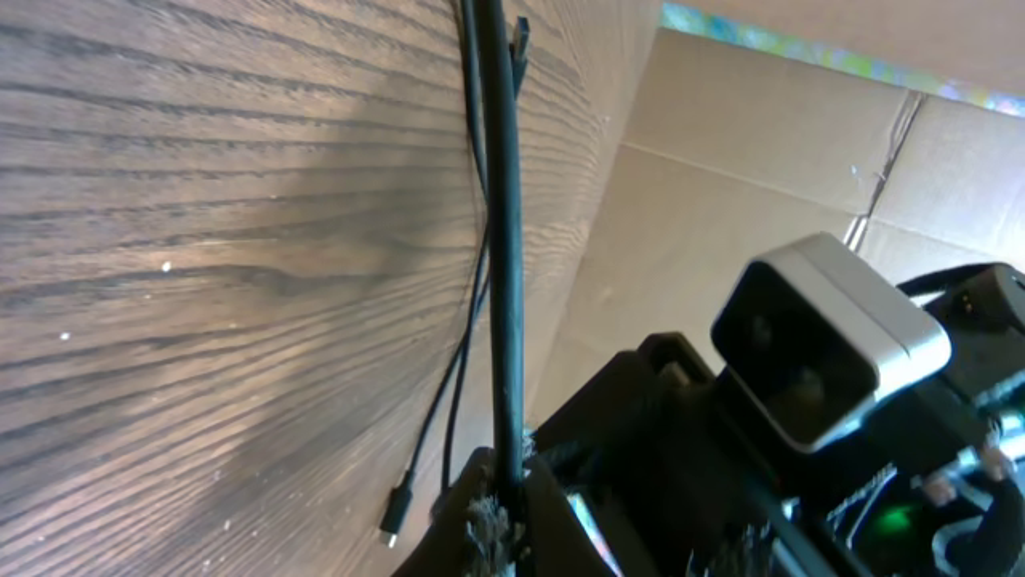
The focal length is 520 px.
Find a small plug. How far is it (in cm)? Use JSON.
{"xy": [401, 497], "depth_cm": 30.0}
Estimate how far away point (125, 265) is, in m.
0.09
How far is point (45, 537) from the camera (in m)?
0.09
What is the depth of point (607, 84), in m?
0.55
